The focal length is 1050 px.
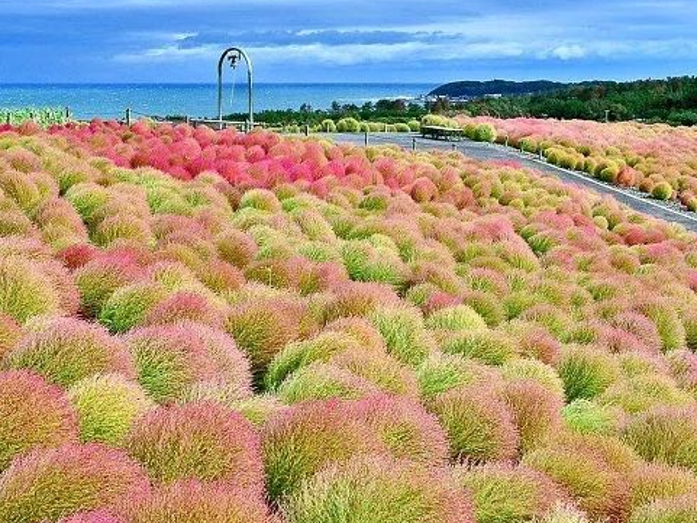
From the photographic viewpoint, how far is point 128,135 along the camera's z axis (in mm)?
17114

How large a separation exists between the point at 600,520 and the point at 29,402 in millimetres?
2619

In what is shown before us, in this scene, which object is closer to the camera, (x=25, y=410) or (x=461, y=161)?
(x=25, y=410)

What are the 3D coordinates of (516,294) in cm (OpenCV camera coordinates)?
(172, 34, 1070)

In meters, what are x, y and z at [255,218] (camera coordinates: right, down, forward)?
(-1.01, -0.47, 11.56)

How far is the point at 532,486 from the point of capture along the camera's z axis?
466 centimetres

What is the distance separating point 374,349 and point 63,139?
919 cm

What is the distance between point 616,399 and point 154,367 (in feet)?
10.9

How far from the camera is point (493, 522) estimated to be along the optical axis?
4.50 metres

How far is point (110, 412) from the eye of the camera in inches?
195

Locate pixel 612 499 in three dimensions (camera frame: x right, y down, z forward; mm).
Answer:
(1288, 1160, 5030)

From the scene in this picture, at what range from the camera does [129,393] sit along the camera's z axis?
202 inches

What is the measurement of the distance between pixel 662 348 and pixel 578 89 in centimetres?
6386

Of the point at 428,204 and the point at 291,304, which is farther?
the point at 428,204

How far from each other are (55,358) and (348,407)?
5.21 ft

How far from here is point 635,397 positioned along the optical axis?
23.9 feet

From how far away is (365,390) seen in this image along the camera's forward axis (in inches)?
229

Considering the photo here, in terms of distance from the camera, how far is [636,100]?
61181 mm

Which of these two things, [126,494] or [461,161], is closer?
[126,494]

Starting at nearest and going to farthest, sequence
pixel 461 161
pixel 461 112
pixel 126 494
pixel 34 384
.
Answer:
1. pixel 126 494
2. pixel 34 384
3. pixel 461 161
4. pixel 461 112

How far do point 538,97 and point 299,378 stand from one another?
64.7 metres

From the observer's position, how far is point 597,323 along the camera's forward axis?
32.8 feet

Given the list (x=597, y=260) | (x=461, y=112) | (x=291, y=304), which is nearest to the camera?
(x=291, y=304)
